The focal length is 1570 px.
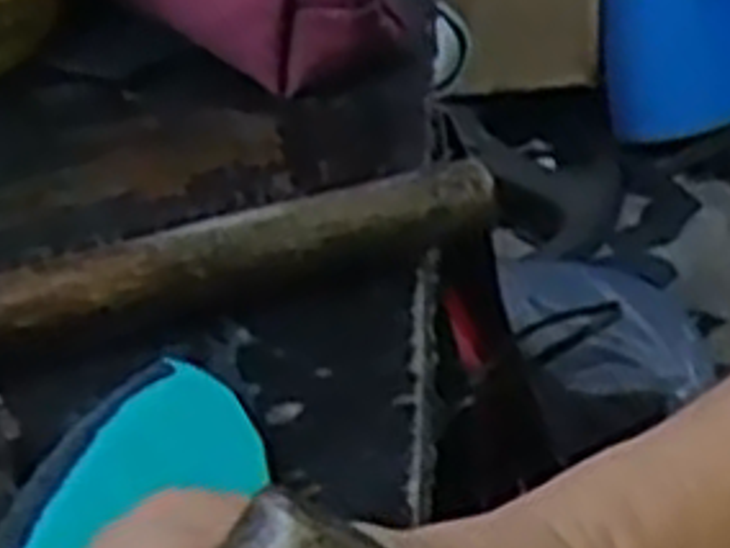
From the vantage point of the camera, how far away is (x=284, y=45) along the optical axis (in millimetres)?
526

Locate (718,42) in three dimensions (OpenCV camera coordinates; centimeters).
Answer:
(38.8, -25.5, 175.9)

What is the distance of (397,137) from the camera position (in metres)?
0.500

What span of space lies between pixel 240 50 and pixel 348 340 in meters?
0.147

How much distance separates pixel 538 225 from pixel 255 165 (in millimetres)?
1190

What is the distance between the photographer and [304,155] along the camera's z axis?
0.502 m

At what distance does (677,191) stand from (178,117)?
127.0 centimetres

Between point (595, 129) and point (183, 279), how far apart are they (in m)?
1.426

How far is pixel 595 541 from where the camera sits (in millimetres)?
292

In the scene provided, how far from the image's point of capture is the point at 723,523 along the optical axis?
300mm

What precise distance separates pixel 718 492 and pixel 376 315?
0.497ft

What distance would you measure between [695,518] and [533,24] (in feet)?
4.723

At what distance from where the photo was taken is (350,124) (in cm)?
51.4

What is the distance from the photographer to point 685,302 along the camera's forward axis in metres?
1.613

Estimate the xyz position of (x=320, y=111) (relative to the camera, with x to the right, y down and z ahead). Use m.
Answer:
(-0.015, -0.054, 0.521)

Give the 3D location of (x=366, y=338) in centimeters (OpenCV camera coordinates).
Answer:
(0.0, 1.8, 42.9)

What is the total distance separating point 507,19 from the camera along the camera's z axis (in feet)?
5.512

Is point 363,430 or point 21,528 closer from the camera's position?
point 21,528

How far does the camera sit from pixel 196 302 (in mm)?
432
